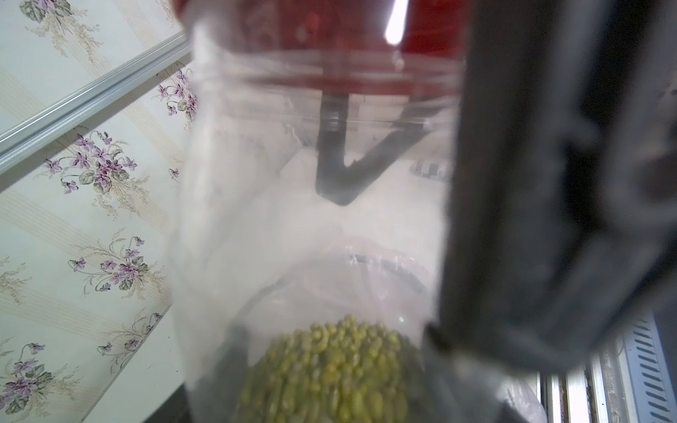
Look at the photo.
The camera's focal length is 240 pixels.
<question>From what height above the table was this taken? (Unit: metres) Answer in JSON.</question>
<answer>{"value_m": 0.470}</answer>
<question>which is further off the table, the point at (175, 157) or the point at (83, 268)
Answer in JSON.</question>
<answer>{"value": "point at (175, 157)"}</answer>
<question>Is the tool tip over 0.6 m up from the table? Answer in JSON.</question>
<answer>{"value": false}</answer>
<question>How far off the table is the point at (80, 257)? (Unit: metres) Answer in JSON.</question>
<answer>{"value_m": 0.191}</answer>
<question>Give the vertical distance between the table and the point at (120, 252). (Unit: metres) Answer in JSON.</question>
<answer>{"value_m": 0.146}</answer>
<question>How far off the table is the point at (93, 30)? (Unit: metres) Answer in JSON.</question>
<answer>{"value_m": 0.437}</answer>
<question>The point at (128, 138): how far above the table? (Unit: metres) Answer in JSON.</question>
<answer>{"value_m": 0.288}</answer>
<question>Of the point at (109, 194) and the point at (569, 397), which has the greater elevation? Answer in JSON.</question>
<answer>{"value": "point at (109, 194)"}</answer>
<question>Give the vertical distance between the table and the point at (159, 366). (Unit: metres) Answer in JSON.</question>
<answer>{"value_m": 0.000}</answer>
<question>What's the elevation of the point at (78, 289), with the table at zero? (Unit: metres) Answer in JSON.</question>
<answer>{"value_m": 0.155}</answer>
